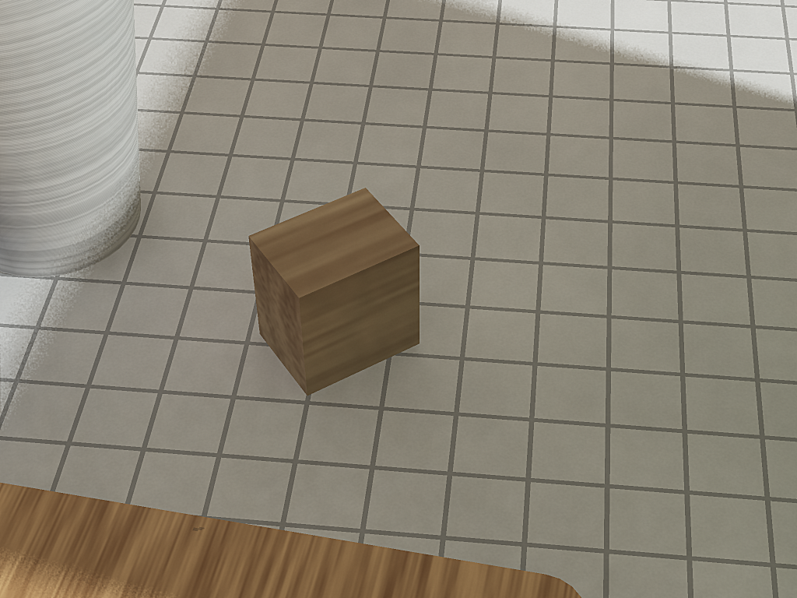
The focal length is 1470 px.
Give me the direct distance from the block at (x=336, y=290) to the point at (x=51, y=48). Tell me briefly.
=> Somewhere around 8.9 cm.
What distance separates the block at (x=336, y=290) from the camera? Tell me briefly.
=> Roughly 35.6 cm.
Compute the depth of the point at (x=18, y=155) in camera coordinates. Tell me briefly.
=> 37.0 cm.
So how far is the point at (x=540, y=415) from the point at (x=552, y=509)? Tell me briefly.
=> Estimated: 2.9 cm.
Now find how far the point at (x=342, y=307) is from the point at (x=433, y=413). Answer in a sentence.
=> I get 3.7 cm.
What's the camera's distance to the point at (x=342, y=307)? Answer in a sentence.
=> The point at (x=342, y=307) sits about 36.2 cm away.
